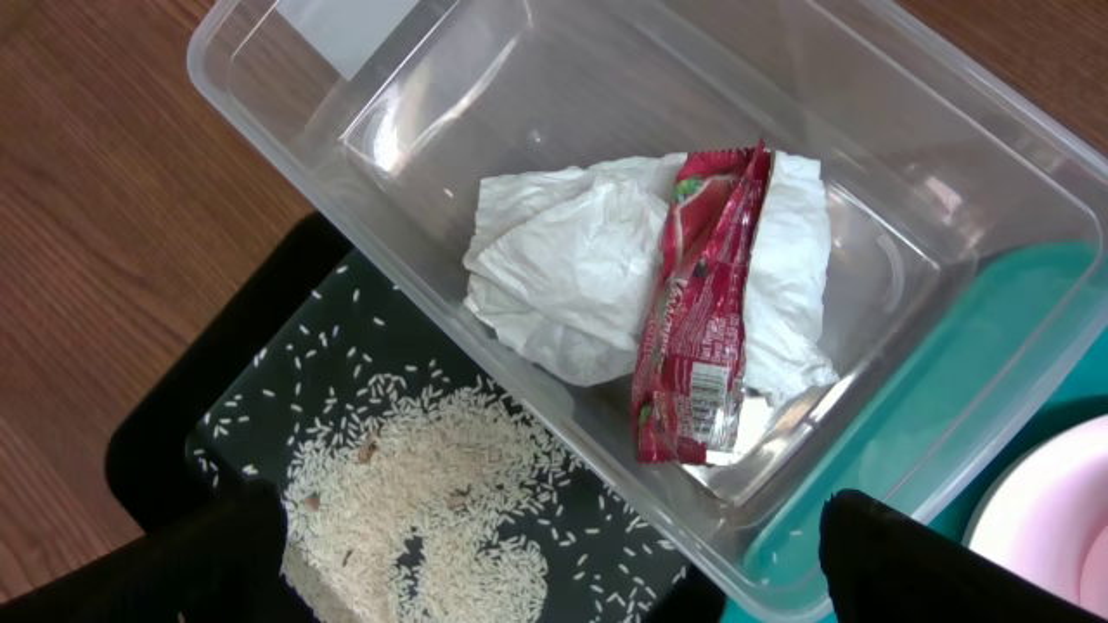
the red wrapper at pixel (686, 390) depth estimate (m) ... 0.24
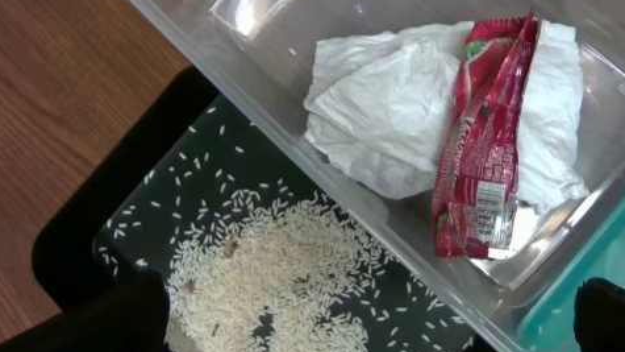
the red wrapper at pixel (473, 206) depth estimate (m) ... 0.24
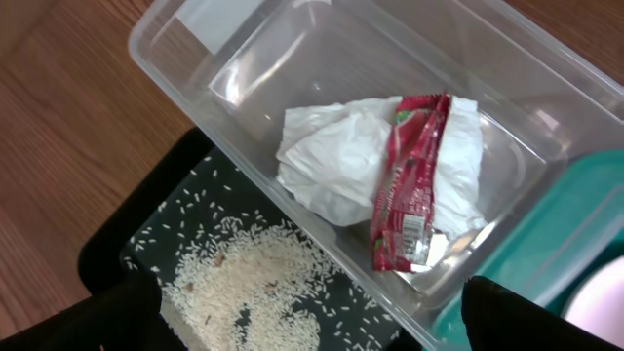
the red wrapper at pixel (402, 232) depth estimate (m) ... 0.24
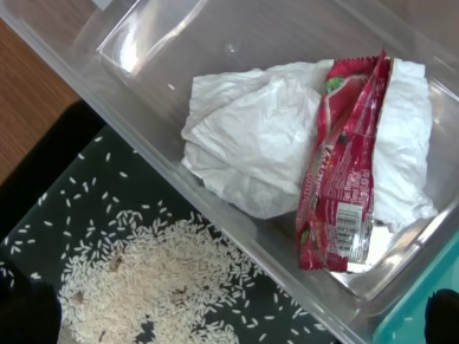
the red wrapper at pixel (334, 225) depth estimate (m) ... 0.24
